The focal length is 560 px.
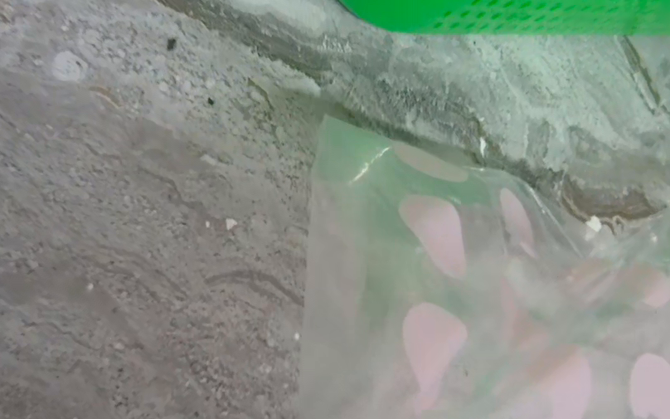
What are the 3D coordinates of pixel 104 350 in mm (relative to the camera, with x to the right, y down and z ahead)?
(-67, 38, 166)

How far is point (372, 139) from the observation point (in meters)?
0.212

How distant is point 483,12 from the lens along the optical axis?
0.197 metres

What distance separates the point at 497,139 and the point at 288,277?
0.350ft

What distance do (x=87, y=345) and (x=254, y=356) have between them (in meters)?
0.049

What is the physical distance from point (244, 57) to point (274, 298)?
8.2 cm

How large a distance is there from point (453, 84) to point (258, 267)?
110 mm

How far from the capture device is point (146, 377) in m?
0.168

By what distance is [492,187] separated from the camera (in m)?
0.225

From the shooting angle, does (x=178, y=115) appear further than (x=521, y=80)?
No

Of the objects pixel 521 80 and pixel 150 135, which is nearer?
pixel 150 135

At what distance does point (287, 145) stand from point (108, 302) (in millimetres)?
75

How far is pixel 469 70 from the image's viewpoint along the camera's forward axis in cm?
23.6

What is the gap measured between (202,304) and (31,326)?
0.047m

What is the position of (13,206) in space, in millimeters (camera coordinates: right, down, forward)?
(-94, -1, 167)

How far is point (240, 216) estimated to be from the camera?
18.9 cm

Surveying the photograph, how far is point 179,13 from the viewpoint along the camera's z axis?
198mm

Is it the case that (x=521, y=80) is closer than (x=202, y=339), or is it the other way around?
(x=202, y=339)

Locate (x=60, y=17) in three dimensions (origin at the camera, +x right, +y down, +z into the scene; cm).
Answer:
(-9.0, -5.9, 18.4)

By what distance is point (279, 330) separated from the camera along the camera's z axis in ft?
0.605

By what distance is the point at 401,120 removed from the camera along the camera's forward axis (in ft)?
0.717
